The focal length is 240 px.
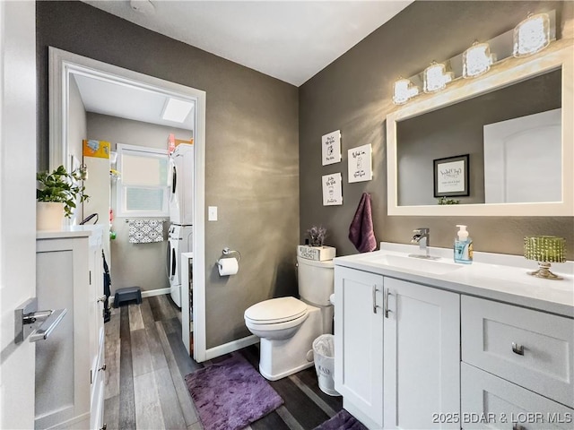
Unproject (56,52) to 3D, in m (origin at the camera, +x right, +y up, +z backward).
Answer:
(-1.37, 0.97, -1.41)

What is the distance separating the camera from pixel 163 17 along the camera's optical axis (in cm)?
163

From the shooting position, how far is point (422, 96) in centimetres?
150

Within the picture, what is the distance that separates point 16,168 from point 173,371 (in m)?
1.85

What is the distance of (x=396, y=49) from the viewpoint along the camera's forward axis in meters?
1.64

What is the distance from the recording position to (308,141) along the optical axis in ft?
7.89

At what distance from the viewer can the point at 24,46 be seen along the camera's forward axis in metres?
0.57

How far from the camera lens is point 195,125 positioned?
195 centimetres

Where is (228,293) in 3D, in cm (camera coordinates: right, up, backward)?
(-52, -69, -210)

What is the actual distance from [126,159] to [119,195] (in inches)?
20.1

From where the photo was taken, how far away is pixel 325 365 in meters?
1.59

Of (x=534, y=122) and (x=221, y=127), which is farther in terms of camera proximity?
(x=221, y=127)

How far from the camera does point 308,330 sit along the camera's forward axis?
1.84m

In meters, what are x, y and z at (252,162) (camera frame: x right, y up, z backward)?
(-0.32, 0.49, -2.22)

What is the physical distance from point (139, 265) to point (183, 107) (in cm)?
222

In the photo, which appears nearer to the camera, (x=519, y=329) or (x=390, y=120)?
(x=519, y=329)

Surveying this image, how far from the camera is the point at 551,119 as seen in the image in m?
1.08

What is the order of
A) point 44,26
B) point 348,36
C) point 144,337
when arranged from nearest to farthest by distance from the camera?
point 44,26
point 348,36
point 144,337

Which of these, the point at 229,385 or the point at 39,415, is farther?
the point at 229,385

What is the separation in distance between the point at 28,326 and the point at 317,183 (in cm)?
205

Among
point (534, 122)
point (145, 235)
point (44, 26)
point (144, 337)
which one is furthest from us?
point (145, 235)

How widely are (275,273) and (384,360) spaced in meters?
1.35

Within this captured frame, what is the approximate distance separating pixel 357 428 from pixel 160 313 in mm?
2425
